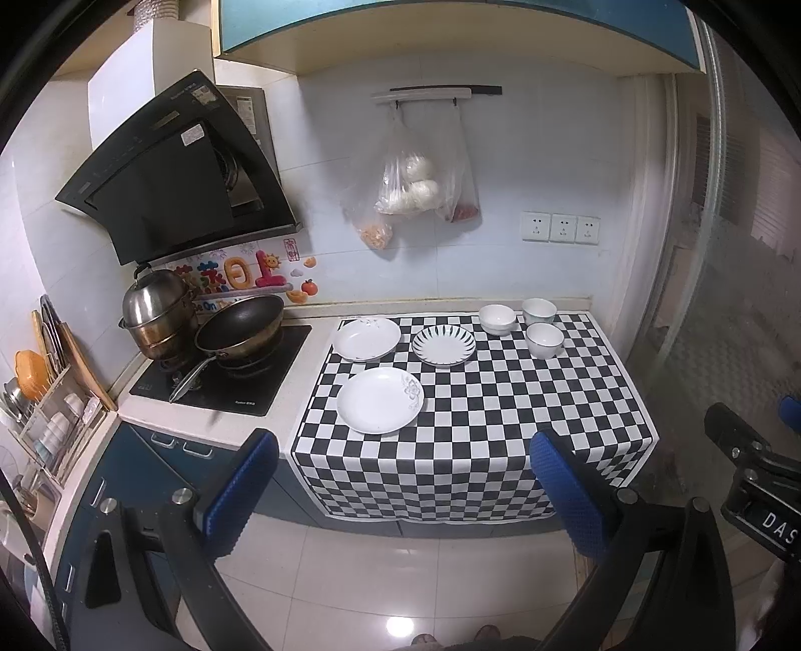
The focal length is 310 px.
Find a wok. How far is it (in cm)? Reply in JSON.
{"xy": [240, 331], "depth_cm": 99.5}
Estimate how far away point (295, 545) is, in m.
1.168
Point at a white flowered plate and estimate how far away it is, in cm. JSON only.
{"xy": [380, 398], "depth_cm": 79.9}
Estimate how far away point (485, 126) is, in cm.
69.9
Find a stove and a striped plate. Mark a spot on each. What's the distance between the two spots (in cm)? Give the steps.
Stove: pixel (221, 369), depth ~ 94.6 cm
Striped plate: pixel (442, 345), depth ~ 94.2 cm
Difference across the image ~ 77.4 cm
Depth difference = 94.6 - 94.2 = 0.4 cm
Distance = sqrt(difference across the image**2 + depth difference**2) = sqrt(77.4**2 + 0.4**2) = 77.4 cm
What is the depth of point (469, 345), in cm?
92.8
